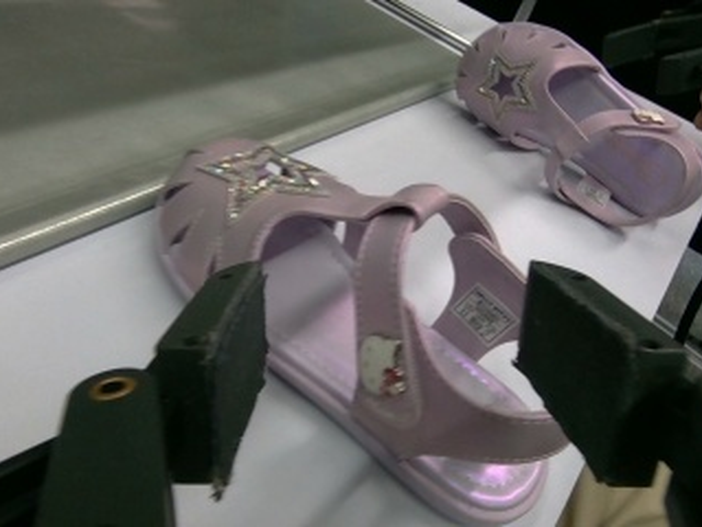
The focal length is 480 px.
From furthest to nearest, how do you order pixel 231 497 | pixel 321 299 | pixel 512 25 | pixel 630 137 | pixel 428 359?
pixel 512 25, pixel 630 137, pixel 321 299, pixel 231 497, pixel 428 359

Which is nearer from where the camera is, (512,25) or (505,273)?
(505,273)

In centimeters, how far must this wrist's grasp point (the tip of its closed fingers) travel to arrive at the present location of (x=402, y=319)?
0.9

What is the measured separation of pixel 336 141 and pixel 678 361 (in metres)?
0.237

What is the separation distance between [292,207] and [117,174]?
0.108m

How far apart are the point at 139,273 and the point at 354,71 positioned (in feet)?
0.758

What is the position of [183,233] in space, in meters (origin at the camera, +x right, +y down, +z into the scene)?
(-0.059, -0.010, 0.169)

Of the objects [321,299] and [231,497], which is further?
[321,299]

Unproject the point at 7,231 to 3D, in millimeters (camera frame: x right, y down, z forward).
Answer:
(-128, -12, 177)

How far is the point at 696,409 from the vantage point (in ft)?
0.210

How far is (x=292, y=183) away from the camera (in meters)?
0.166

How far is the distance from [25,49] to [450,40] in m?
0.339

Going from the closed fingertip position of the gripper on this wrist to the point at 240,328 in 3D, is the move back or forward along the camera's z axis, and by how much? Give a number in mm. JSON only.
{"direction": "back", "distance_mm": 33}

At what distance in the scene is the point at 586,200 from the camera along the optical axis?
0.990ft

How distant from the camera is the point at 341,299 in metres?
0.189

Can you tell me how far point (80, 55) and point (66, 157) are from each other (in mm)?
94

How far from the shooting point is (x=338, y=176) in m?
0.260

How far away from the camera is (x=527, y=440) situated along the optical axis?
10.4 centimetres

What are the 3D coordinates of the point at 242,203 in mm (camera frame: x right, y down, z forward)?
(-36, -20, 160)

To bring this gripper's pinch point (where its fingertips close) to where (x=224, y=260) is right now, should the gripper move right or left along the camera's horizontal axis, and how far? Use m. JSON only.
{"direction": "left", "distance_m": 0.051}

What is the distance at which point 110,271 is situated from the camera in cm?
18.2

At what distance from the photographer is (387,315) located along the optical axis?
4.77 inches

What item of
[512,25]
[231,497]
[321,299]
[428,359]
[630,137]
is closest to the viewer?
[428,359]

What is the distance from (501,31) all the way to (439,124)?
0.069 metres

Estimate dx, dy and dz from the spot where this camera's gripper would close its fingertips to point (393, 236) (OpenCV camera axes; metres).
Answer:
(0.001, -0.015, 0.012)

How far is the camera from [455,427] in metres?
0.120
